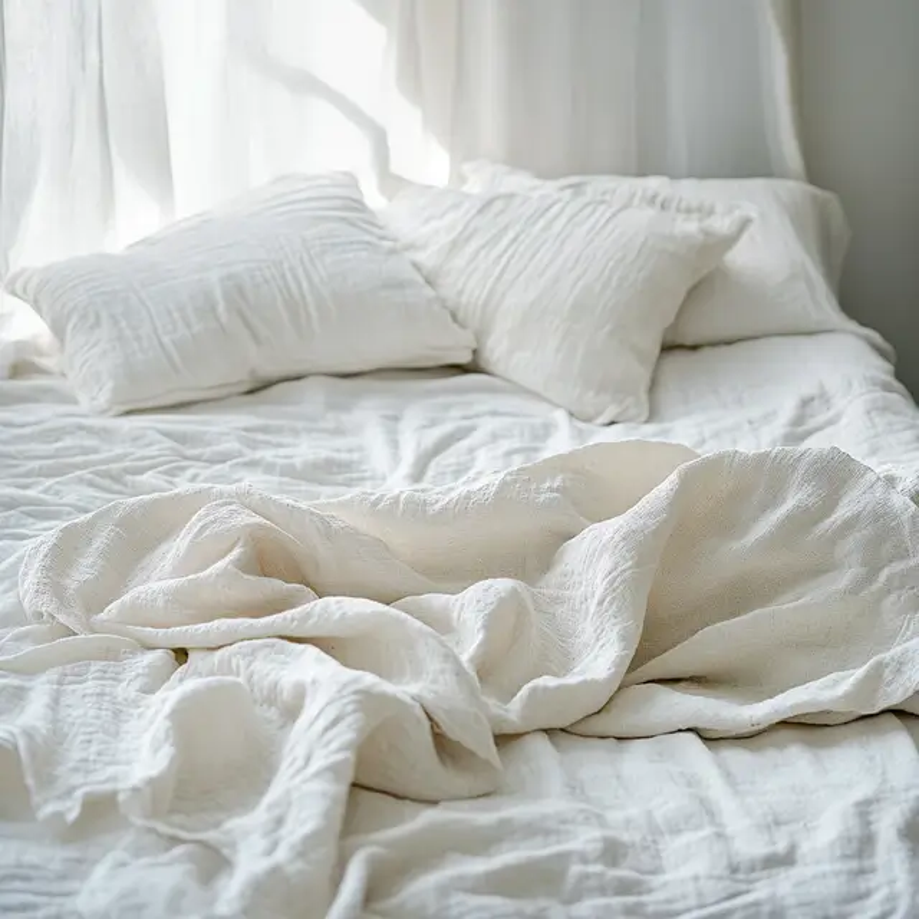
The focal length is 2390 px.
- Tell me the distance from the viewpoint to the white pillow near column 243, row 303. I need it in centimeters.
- That's 364.9 cm.
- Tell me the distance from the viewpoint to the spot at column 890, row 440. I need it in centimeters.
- That's 334.1 cm.
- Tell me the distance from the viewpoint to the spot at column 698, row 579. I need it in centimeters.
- That's 274.0 cm.
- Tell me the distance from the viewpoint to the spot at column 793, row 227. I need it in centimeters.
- That's 399.1 cm.
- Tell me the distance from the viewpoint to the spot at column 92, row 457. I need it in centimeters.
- That's 330.6 cm.
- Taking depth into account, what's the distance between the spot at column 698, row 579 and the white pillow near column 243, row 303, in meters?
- Roughly 1.154 m.
